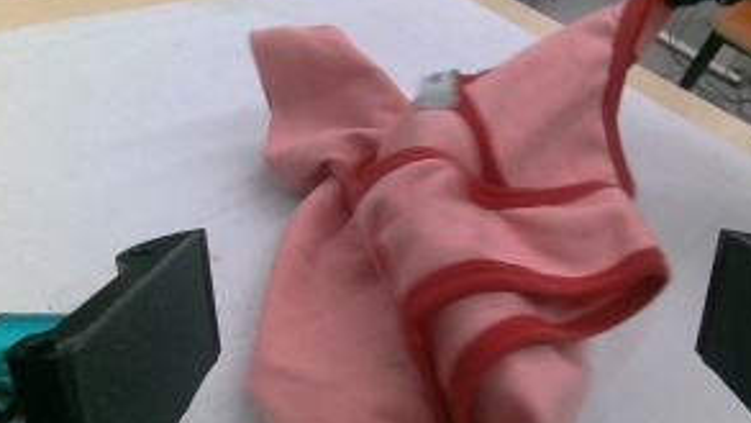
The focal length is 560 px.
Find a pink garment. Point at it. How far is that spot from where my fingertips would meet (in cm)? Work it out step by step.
Where the fingertips would meet: at (455, 285), depth ≈ 11.4 cm
Pink garment: at (470, 255), depth ≈ 19.1 cm
Forward = object depth - fingertip depth = 19.1 - 11.4 = 7.7 cm
Right of the fingertips ≈ 1.2 cm
Down from the fingertips ≈ -0.5 cm
Straight-line distance = √(forward² + right² + down²) = √(7.7² + 1.2² + (-0.5)²) = 7.8 cm
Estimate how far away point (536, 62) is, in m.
0.243
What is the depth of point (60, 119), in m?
0.276
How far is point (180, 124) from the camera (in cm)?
29.5
